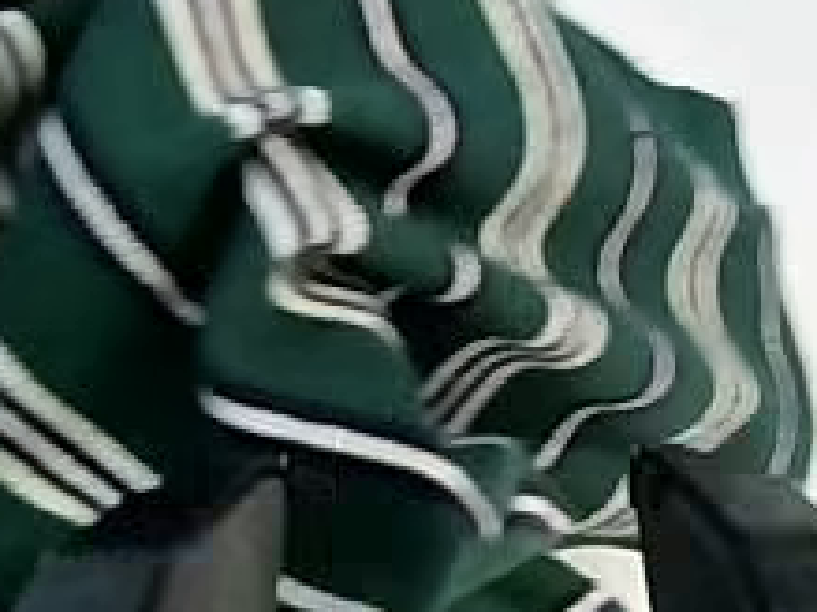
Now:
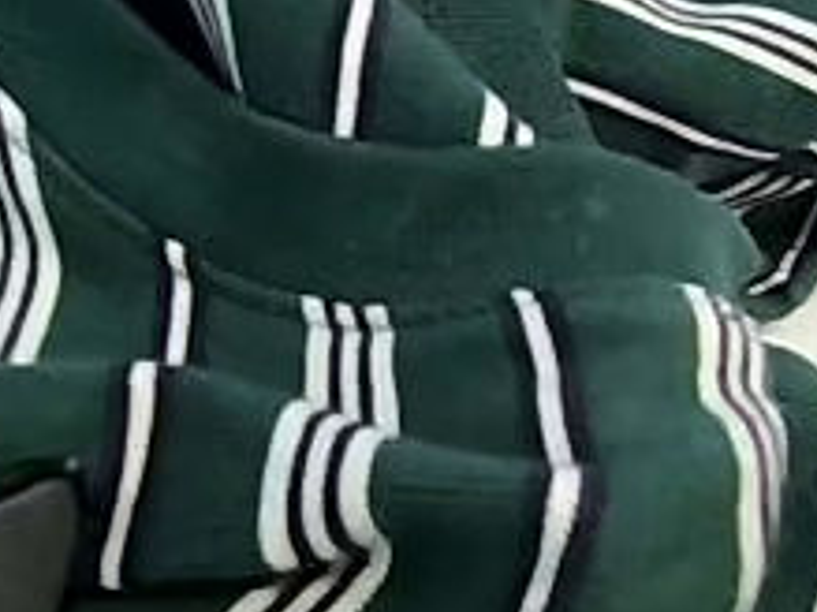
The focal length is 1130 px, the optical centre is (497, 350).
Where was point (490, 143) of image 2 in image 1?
moved
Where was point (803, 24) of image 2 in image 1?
moved
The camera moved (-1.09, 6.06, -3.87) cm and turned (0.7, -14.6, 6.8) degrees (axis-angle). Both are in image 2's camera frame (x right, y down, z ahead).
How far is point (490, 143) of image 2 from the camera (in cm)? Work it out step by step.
Match in image 1: it moved, so can't triangulate
Estimated depth ~ 12.4 cm
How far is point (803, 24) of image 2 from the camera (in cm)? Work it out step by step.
Match in image 1: it moved, so can't triangulate
Estimated depth ~ 18.1 cm
